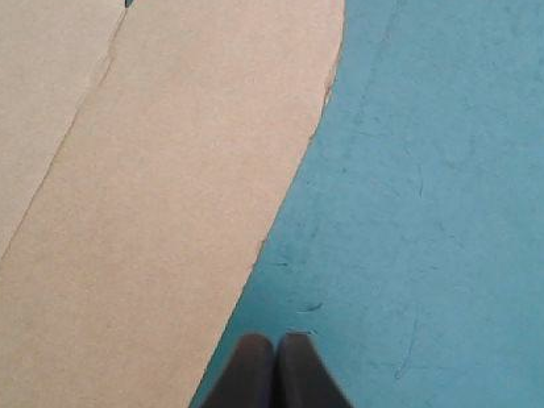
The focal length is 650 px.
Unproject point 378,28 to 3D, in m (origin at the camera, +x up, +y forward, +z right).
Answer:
(0.080, 0.298, 0.048)

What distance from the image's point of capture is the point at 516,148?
0.297m

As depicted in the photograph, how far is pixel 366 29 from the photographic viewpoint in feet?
0.976

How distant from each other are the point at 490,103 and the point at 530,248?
67 mm

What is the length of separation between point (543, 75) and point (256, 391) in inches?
10.09

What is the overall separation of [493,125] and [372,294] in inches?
3.72

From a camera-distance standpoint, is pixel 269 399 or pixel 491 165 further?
pixel 491 165

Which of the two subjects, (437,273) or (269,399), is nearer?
(269,399)

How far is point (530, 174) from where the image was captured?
0.972 feet

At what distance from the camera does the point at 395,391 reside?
28.2cm

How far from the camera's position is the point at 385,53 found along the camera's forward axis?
297 mm

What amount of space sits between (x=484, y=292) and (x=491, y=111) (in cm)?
8.2

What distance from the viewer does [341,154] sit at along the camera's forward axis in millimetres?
291

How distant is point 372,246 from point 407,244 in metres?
0.016

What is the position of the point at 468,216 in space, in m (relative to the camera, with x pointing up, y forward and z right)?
(-0.006, 0.292, 0.087)

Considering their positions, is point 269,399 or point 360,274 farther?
point 360,274

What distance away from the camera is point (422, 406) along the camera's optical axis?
0.282 meters

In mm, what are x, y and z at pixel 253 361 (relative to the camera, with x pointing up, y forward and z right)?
(-25, 104, -3)

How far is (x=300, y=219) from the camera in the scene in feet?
0.939

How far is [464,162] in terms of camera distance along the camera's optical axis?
29.4cm
